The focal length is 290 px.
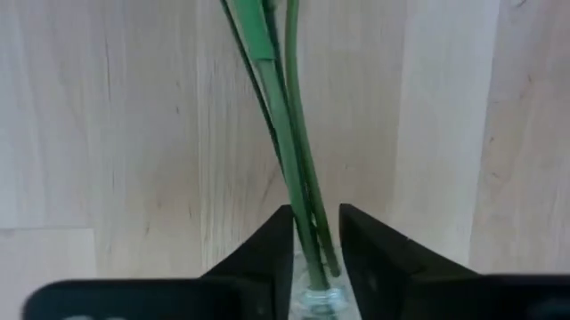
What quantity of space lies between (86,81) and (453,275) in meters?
0.14

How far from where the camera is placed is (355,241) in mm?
84

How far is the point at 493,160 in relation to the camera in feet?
0.48

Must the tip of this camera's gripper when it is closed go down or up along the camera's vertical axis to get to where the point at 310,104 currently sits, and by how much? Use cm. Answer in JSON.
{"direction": "up", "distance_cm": 4.5}

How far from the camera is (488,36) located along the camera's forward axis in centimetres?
13.4

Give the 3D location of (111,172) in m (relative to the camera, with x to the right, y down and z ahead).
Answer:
(-0.076, 0.004, 0.123)

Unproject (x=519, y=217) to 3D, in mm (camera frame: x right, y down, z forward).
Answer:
(124, 29, 152)

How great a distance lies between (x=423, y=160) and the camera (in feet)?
0.46

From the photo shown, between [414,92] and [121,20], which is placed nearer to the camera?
[121,20]

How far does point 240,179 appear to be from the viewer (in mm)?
130

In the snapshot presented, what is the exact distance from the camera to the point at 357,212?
0.10 m

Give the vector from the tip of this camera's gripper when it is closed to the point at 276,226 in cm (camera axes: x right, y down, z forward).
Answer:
(-1.3, -0.1, -2.5)

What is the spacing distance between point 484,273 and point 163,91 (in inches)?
7.31

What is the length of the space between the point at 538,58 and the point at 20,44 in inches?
8.95

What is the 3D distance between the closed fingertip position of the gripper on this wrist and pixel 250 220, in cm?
3.8

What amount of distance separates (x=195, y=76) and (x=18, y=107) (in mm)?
71

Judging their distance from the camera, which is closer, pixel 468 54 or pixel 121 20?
pixel 121 20

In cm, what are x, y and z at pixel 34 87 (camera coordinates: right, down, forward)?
(-10.1, -3.0, 11.4)

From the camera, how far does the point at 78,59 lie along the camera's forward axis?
0.11 metres

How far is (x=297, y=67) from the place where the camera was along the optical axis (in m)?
0.12

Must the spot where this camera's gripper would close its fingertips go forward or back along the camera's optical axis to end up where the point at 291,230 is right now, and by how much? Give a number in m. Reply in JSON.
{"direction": "back", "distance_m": 0.022}

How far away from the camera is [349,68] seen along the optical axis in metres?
0.13

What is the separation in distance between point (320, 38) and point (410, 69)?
4.4cm

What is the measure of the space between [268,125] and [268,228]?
56 mm
